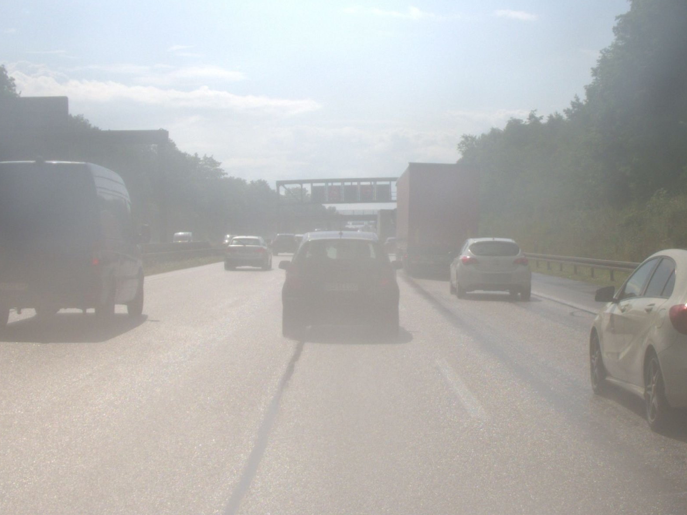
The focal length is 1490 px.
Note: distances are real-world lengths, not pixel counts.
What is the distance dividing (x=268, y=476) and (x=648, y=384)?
3967 millimetres

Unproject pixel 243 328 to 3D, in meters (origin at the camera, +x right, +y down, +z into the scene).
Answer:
(-1.62, 1.14, 24.14)

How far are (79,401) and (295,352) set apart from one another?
625cm

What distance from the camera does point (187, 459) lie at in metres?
10.3

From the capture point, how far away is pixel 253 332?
23107 millimetres

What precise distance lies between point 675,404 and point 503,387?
3.91m

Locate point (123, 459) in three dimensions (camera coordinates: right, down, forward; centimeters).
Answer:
(-150, 137, 1023)

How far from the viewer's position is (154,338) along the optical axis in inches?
854

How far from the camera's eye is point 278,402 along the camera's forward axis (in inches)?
548

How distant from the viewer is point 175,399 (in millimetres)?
13816

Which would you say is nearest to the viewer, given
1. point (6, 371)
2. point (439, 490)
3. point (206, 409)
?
point (439, 490)

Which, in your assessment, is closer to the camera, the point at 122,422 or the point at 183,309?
the point at 122,422

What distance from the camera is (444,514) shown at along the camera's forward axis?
8217mm

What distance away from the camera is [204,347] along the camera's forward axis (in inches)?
791

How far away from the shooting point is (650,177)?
72.0 m

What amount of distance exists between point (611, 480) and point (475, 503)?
1299mm

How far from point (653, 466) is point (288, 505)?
281cm

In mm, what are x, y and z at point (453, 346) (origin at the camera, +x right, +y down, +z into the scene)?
(1518, 1215, 20614)

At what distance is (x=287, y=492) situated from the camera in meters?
8.99

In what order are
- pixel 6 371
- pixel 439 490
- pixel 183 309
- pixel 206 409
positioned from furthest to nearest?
pixel 183 309, pixel 6 371, pixel 206 409, pixel 439 490

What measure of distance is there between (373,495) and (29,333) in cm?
1456

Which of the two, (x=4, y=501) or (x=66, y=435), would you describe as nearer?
(x=4, y=501)
